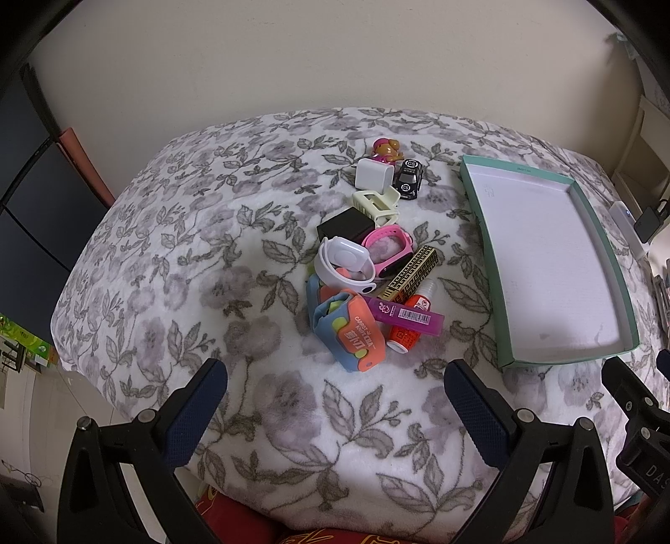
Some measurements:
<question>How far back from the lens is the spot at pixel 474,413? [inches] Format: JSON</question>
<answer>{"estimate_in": 3.0}</answer>
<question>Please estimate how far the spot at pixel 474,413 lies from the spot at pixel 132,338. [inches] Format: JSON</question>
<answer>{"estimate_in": 15.2}</answer>
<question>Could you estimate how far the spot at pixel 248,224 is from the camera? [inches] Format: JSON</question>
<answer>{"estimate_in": 13.0}</answer>
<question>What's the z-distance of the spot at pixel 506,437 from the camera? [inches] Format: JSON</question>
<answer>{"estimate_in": 2.2}</answer>
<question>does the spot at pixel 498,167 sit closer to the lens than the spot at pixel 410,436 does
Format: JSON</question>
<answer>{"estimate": false}</answer>
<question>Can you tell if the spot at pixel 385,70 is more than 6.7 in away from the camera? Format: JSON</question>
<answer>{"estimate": true}</answer>
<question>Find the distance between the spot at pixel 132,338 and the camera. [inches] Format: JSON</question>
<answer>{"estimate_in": 10.7}</answer>
